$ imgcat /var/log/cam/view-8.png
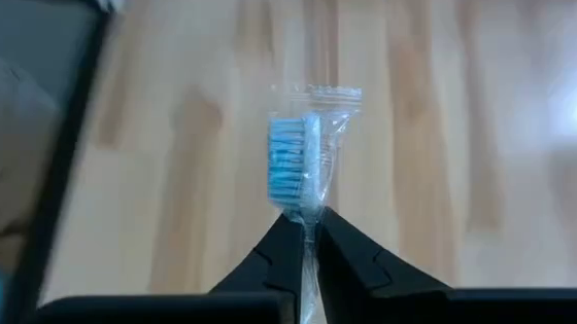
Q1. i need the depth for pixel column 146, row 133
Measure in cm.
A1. About 23.3 cm

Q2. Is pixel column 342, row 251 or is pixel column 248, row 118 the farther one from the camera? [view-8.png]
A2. Pixel column 248, row 118

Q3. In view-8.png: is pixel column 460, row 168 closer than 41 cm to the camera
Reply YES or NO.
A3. YES

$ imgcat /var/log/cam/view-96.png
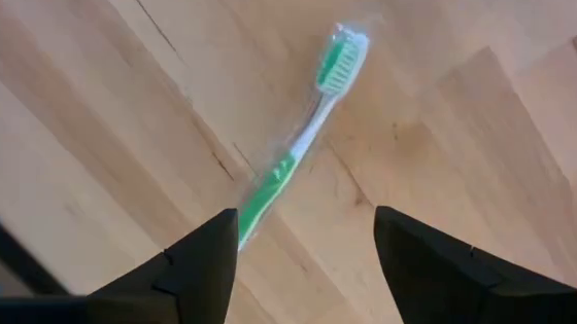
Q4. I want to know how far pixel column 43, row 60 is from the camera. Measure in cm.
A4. About 17.2 cm

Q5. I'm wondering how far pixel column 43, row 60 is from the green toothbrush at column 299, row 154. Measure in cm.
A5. About 14.3 cm

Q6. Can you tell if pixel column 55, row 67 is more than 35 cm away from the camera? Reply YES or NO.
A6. NO

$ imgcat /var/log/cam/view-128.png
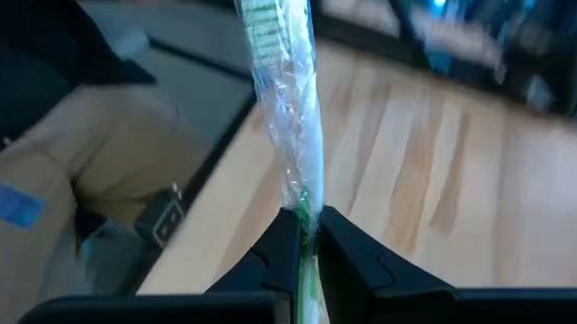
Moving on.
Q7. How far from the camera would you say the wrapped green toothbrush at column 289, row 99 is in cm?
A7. About 11.3 cm

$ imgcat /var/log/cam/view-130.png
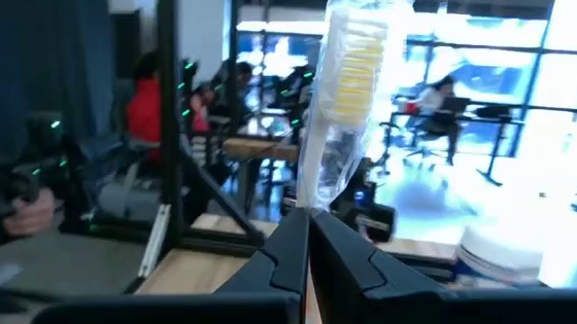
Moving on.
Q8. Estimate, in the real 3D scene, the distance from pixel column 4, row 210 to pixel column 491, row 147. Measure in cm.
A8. About 442.0 cm

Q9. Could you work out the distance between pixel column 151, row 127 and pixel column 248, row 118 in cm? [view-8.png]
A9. About 6.9 cm

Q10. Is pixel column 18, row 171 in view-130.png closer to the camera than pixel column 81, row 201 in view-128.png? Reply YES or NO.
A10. NO

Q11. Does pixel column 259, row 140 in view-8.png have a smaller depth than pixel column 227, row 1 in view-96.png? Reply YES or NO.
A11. NO

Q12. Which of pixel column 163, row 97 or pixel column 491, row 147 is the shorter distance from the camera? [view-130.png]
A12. Pixel column 163, row 97

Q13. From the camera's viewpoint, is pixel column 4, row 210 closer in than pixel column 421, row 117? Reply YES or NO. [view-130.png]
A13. YES

